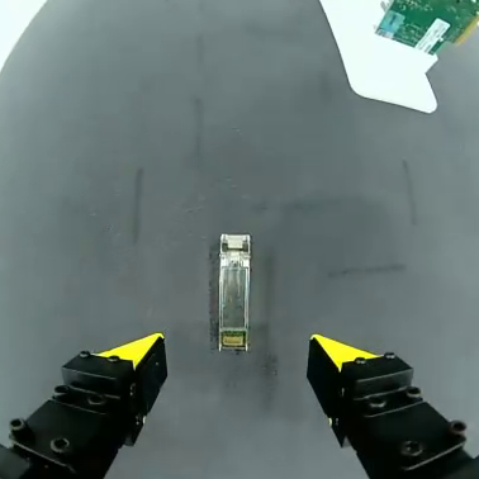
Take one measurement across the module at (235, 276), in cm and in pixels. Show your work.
Physical size ~ 5.7 cm
Edge pixels: (235, 235), (235, 350)
Size in pixels = 350 - 235 = 115 px
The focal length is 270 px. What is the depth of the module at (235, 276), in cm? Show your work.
Depth = focal length * physical size / size in pixels = 270 * 5.7 / 115 = 13.4 cm
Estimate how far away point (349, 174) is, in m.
0.144
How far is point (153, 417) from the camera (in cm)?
12.0
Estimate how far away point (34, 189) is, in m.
0.133
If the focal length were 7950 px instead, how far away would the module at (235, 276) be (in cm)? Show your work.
Depth = focal length * physical size / size in pixels = 7950 * 5.7 / 115 = 394.0 cm
